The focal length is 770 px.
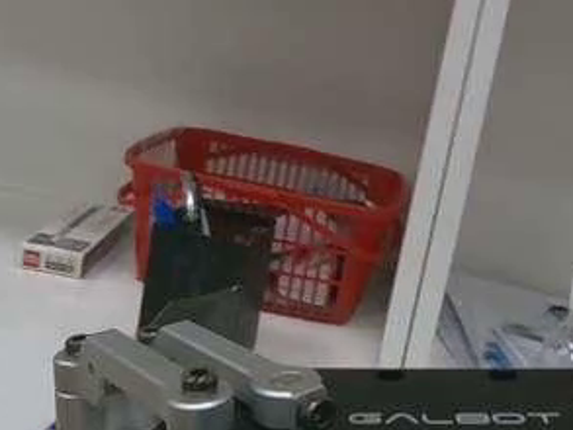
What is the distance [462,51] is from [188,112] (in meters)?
0.367

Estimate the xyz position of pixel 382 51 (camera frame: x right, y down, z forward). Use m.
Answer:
(0.096, -0.163, 0.751)

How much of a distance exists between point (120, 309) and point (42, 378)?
0.114 metres

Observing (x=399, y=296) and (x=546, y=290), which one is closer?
(x=399, y=296)

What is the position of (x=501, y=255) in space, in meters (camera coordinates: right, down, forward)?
(0.224, 0.042, 0.788)

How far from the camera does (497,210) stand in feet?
2.545

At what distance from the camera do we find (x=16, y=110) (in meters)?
0.841

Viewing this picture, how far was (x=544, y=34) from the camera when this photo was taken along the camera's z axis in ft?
2.347

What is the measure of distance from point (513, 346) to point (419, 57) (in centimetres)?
30.5

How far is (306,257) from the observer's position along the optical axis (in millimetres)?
650

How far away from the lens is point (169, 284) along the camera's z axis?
1.766 feet

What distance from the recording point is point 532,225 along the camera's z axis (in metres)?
0.773

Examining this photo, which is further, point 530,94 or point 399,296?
point 530,94

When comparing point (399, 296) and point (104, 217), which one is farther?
point (104, 217)

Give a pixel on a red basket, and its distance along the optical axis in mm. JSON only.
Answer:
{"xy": [298, 210], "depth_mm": 626}

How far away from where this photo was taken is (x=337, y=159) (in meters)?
0.775

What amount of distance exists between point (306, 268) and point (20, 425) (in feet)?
0.827

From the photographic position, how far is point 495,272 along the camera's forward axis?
31.25 inches
